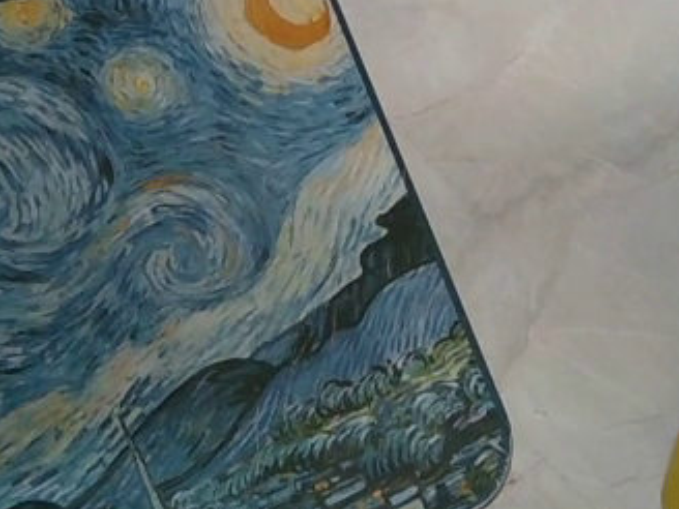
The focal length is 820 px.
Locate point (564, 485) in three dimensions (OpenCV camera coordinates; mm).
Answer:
(69, 71, 270)

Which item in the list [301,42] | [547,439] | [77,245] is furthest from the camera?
[547,439]

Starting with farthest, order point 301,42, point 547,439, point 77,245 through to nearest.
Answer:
point 547,439 > point 301,42 > point 77,245

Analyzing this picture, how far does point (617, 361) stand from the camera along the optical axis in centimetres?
28.6

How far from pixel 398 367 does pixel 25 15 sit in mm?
101

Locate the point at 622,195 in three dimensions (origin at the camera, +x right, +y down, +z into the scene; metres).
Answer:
(0.099, -0.022, 0.298)

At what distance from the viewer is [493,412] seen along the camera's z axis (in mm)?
177

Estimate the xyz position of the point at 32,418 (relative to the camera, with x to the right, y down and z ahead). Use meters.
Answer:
(-0.053, 0.028, 0.139)

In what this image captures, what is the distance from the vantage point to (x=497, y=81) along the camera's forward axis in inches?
11.20

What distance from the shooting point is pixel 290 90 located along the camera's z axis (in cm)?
16.7

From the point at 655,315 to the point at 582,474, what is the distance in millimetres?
62

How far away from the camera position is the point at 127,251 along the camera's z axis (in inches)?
5.88

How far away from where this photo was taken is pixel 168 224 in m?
0.153

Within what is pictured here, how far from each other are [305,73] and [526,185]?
134 mm

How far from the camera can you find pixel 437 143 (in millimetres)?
270

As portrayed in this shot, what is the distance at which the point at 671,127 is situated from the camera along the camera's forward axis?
313 mm

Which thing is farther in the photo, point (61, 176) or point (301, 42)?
point (301, 42)

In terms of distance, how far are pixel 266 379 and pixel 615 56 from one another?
0.703 ft

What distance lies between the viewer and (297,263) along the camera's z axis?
163 millimetres

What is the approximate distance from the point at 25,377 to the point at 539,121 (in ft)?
0.674

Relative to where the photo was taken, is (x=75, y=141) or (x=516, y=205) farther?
(x=516, y=205)

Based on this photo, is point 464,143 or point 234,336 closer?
point 234,336

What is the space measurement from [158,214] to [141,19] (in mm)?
40
